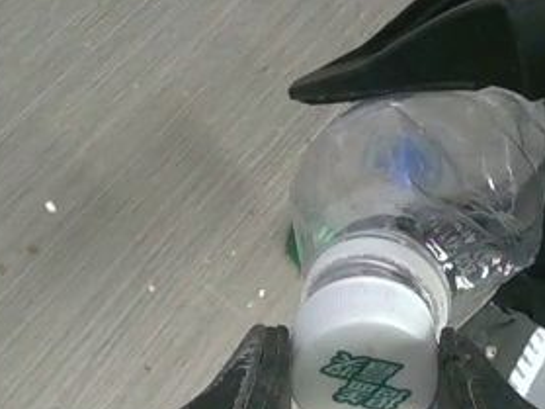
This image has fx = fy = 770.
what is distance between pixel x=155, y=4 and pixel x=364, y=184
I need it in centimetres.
Roughly 25.9 centimetres

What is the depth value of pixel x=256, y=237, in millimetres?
Roughly 430 millimetres

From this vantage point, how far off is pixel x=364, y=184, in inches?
Roughly 7.4 inches

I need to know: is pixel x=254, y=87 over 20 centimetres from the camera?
Yes

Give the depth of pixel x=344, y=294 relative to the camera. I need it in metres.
Roughly 0.138 metres

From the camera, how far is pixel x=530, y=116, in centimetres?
Roughly 19.3 centimetres

